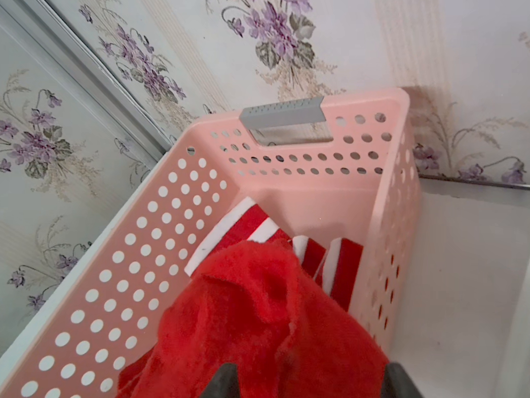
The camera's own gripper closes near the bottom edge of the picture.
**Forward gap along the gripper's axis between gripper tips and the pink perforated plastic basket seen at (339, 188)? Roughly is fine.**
The forward offset of the pink perforated plastic basket from the gripper's fingertips along the gripper's pointing direction is 20cm.

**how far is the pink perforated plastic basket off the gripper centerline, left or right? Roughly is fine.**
To be in line with the pink perforated plastic basket, the fingertips should slide 3cm to the right.

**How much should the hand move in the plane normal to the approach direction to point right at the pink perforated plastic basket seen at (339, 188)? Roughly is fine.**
To line the gripper up with the pink perforated plastic basket seen at (339, 188) in its own frame, it should move 3cm to the right and 4cm down.

